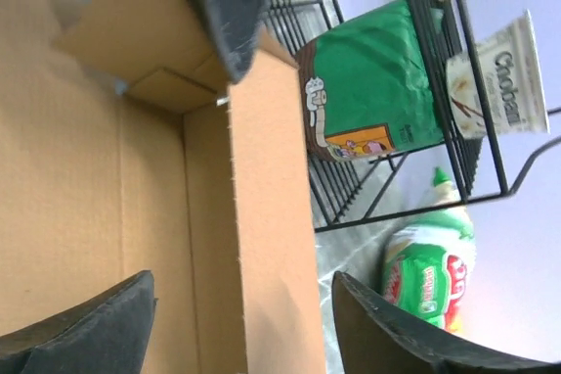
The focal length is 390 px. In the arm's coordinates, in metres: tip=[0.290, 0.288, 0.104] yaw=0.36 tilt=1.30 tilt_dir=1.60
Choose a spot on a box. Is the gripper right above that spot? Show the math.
Box: at (75, 186)
Where the gripper would land: (117, 296)
Error right in the picture ≈ -0.030 m
Error up in the picture ≈ 0.055 m
Picture right, in the arm's axes = (cos(yaw), sin(yaw)) = (cos(0.36), sin(0.36)) = (0.936, 0.352)
Picture up, in the arm's axes = (-sin(yaw), cos(yaw)) = (-0.352, 0.936)
Move = error right × picture right + error up × picture up = -0.030 × (0.936, 0.352) + 0.055 × (-0.352, 0.936) = (-0.047, 0.041) m
Target = tip + move = (0.290, 0.288) + (-0.047, 0.041) = (0.243, 0.329) m
Length of the move = √((-0.047)² + 0.041²) = 0.062 m
Lined up (within 0.02 m)? 0.062 ≥ 0.02, so no
